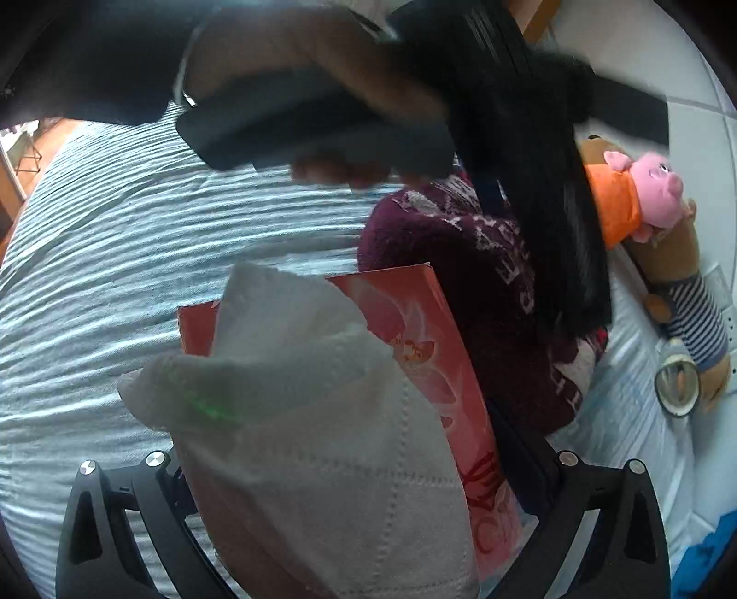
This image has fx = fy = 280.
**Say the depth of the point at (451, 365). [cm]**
10.0

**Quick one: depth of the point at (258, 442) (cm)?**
6.3

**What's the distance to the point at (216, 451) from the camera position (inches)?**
2.4

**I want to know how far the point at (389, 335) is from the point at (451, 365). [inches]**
1.0

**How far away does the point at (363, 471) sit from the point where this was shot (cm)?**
6.4

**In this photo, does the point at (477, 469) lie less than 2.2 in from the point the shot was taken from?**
no

